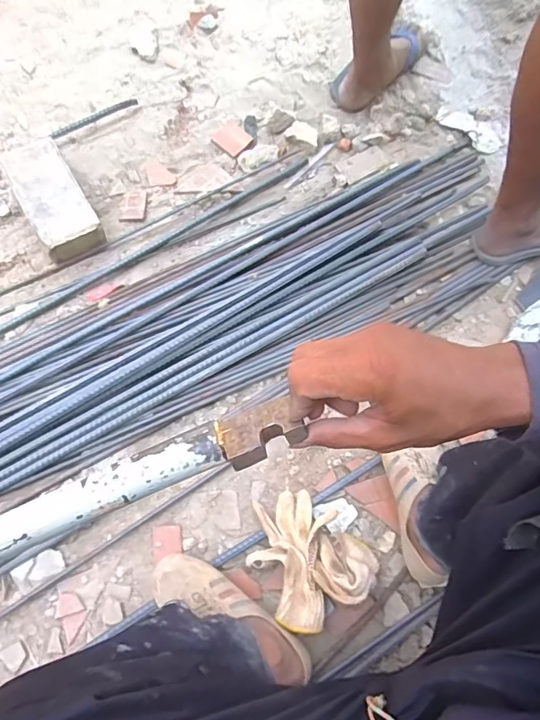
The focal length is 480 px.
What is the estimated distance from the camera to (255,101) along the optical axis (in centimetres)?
103.9

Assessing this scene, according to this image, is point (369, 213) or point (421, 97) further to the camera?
point (421, 97)

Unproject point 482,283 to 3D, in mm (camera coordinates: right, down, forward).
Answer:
(392, -141, 895)

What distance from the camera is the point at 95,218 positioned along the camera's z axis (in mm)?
870

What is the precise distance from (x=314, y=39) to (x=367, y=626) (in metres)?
1.183

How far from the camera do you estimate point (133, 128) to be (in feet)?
3.351

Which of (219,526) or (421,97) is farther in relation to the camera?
(421,97)

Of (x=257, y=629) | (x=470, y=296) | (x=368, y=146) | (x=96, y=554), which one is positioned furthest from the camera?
(x=368, y=146)

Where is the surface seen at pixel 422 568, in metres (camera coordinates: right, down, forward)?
(0.209, 0.285, 0.663)

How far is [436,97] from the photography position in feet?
3.508

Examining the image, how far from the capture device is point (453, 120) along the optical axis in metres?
1.045

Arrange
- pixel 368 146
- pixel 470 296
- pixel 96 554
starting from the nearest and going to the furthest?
pixel 96 554 → pixel 470 296 → pixel 368 146

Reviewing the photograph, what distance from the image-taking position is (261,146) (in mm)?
991

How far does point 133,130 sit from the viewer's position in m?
1.021

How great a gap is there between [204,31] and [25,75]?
1.352 feet

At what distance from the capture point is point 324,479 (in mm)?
761

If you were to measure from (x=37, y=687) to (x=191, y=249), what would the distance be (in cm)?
73.0

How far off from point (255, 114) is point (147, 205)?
308 mm

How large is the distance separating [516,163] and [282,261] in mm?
395

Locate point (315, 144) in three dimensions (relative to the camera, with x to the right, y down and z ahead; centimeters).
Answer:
(9.6, -45.5, 102.3)

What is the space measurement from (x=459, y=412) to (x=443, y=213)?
2.525ft

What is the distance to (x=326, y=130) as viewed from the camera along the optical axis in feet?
3.343
